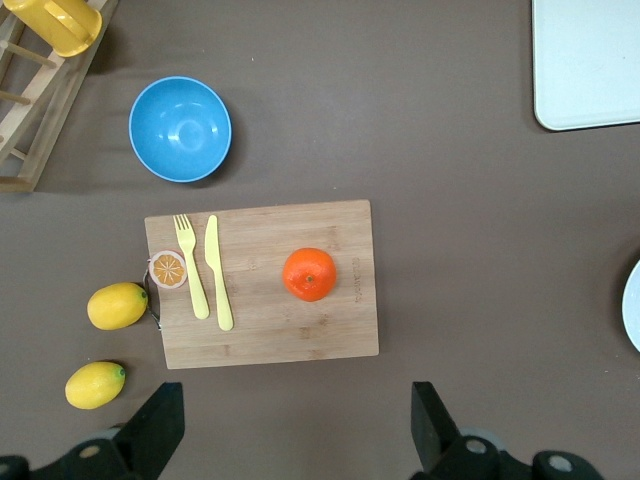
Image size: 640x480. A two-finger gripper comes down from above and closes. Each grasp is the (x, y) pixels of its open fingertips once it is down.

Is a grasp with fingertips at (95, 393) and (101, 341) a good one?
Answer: No

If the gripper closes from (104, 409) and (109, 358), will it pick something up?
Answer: Yes

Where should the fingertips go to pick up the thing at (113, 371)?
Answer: [[77, 362], [117, 403]]

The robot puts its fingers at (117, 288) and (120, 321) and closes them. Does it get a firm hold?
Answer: No

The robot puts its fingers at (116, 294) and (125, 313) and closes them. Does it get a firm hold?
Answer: No

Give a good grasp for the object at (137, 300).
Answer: [[104, 278], [137, 327]]

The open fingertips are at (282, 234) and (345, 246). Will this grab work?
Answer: No

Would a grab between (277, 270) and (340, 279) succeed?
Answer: Yes

